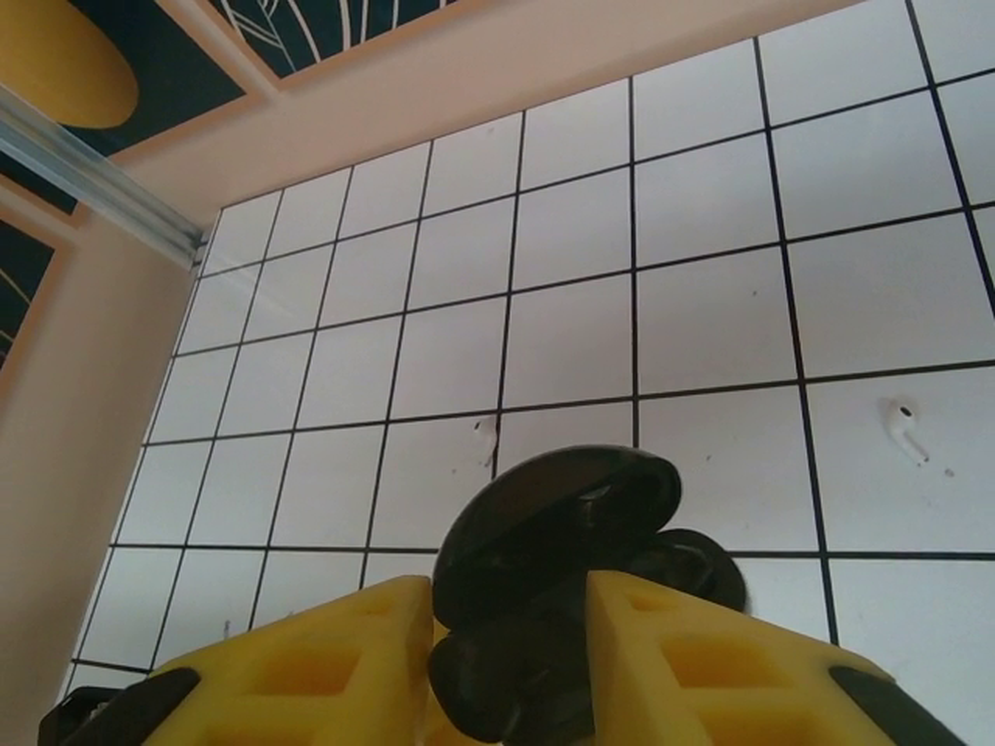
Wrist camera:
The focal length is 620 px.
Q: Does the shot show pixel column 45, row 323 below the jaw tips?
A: No.
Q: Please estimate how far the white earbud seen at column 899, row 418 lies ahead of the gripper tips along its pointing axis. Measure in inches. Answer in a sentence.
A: Along where the gripper points, the separation between its tips and the white earbud seen at column 899, row 418 is 8.6 inches.
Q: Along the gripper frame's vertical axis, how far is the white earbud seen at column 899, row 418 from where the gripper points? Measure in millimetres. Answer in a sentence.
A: In the gripper frame, the vertical correction needed to align with the white earbud seen at column 899, row 418 is 94 millimetres down.
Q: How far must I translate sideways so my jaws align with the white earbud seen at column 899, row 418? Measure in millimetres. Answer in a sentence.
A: Compared with the fingertips, the white earbud seen at column 899, row 418 sits off to the side by 215 millimetres right.
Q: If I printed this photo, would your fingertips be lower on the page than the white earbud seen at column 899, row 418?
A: Yes.
